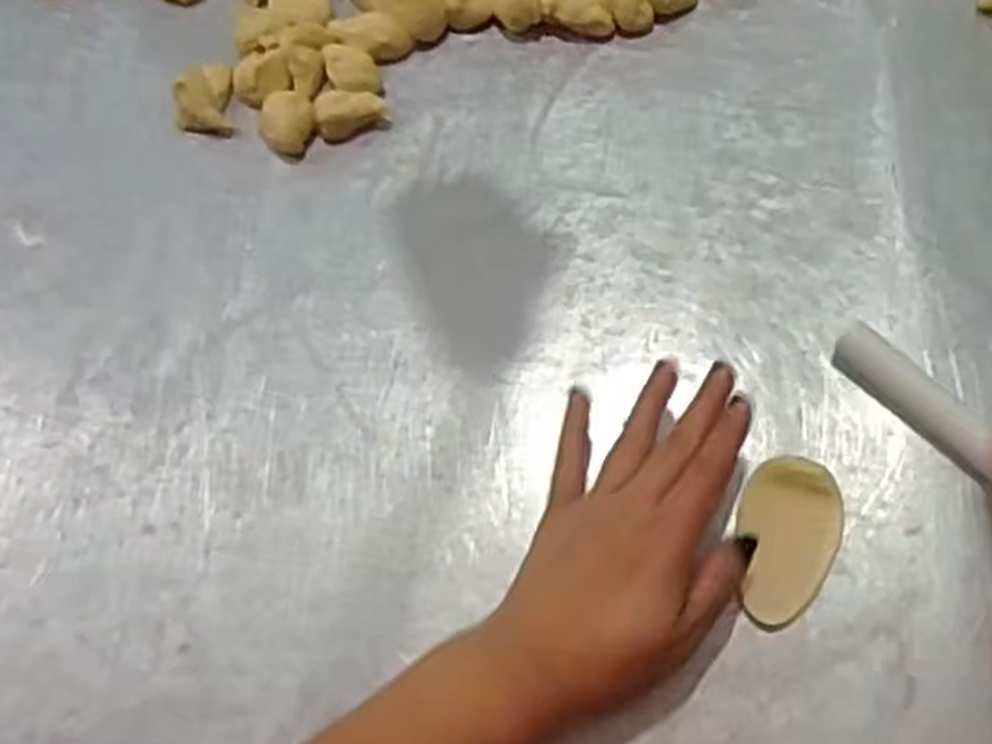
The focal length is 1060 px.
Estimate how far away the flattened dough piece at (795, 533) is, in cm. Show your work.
Endpoints: (782, 455), (782, 630)
Actual span ≈ 8.2 cm
Apparent span = 630 − 455 = 175 px
Distance = focal length × actual span ÷ apparent span = 1060 × 8.2 ÷ 175 = 49.7 cm
